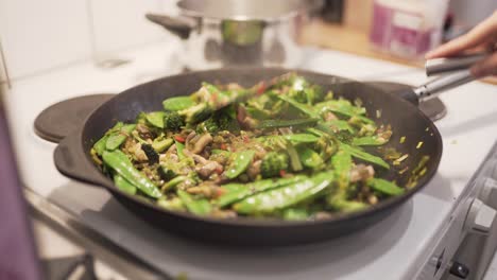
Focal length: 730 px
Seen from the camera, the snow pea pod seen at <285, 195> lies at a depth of fifty-eight centimetres.
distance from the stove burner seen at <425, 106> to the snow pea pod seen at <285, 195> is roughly twenty-eight centimetres
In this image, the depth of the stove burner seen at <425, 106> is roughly eighty centimetres.
